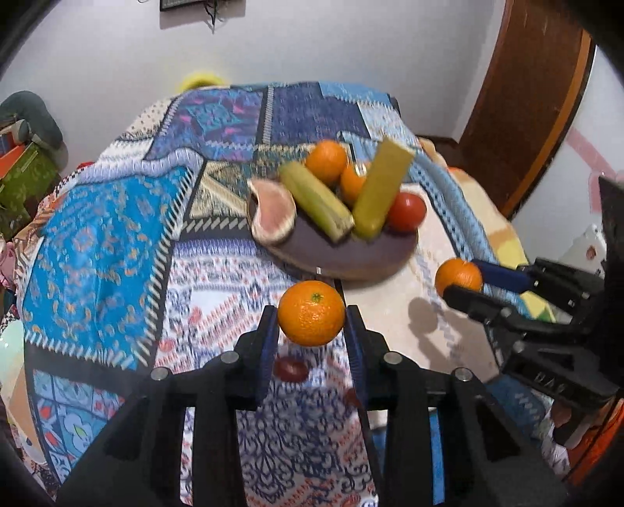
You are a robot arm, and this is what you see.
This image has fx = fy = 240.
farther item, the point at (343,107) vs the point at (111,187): the point at (343,107)
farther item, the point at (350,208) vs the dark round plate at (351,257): the point at (350,208)
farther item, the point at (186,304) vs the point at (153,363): the point at (186,304)
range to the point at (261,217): 0.210 m
